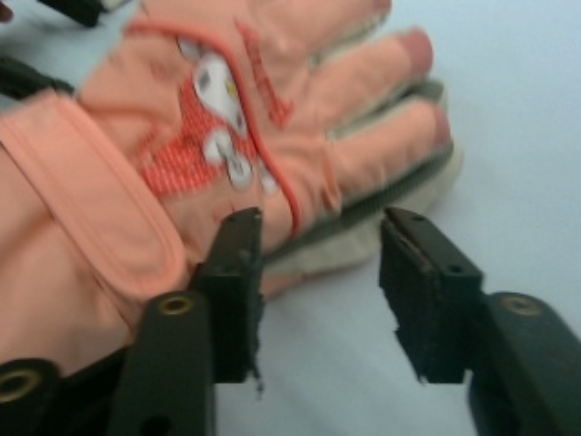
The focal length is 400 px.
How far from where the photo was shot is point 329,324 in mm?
169

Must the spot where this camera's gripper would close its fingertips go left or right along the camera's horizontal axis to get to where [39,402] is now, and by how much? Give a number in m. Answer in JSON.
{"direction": "left", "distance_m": 0.041}

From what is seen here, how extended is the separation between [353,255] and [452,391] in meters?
0.066

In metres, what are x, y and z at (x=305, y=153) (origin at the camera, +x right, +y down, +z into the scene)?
(0.006, -0.023, 0.144)

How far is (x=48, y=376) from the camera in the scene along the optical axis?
55 mm

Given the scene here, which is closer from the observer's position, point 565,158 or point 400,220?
point 400,220

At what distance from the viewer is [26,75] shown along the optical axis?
8.82 inches

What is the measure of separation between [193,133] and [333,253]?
3.02 inches

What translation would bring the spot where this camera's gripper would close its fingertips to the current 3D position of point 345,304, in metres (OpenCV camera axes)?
(0.016, 0.031, 0.061)

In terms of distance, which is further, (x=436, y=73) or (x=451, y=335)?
(x=436, y=73)

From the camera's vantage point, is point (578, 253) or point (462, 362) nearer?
point (462, 362)

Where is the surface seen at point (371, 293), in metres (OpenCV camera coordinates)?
(0.036, 0.033, 0.175)

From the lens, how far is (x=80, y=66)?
0.276m

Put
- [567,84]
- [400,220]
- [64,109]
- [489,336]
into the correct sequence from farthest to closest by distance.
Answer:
[567,84], [64,109], [400,220], [489,336]

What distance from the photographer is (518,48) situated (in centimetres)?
24.3

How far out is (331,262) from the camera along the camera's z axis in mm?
172

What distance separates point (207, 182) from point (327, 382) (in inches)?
3.64

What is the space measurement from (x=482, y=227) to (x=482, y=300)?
0.130m

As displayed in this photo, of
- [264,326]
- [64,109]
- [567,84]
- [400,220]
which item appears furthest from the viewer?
[567,84]

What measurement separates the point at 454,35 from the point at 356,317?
7.75 inches

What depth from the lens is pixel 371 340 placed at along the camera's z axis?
16.5cm

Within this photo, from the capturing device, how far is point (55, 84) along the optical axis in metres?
0.234

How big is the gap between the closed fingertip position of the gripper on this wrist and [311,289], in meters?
0.070

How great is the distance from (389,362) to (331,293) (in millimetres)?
37

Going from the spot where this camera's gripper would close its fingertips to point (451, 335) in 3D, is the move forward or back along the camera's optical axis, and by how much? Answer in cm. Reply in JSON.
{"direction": "back", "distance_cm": 4.0}

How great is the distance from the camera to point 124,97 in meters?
0.135

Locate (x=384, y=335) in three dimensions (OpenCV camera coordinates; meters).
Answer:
(0.039, 0.049, 0.165)
